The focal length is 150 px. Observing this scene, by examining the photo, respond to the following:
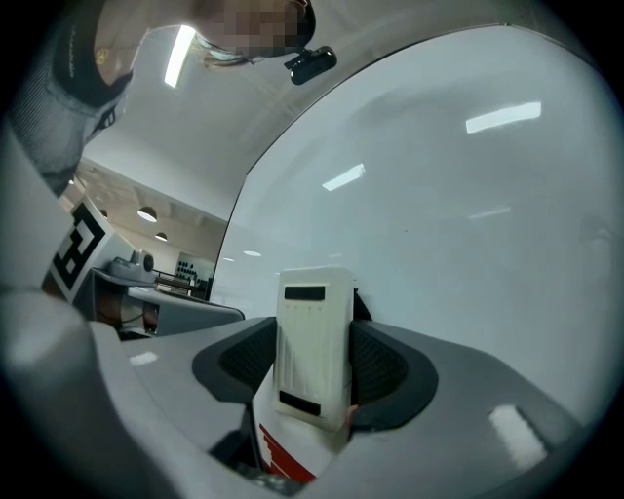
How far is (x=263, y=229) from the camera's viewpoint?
12.46 inches

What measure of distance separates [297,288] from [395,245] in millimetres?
90

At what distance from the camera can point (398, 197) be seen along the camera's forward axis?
126 millimetres

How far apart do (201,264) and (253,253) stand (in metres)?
7.554

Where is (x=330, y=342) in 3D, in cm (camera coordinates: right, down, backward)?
(1.0, 5.7, -8.0)

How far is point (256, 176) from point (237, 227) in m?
0.209

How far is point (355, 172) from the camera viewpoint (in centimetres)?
17.2

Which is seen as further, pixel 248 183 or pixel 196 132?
pixel 196 132

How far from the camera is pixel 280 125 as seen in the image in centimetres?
208.5

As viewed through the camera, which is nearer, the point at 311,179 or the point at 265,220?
the point at 311,179

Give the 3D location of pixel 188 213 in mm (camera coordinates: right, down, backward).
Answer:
(-4650, -1282, -4465)

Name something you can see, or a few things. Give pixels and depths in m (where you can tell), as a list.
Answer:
- board [469,214]
- eraser [315,321]: 0.086 m

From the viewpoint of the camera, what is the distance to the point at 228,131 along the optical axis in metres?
2.041

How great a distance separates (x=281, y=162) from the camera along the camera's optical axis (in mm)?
372

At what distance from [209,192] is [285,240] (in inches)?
104.76

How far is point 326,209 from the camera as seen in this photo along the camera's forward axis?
193 mm

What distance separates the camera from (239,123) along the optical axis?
1.949m

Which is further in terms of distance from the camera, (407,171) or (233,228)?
(233,228)
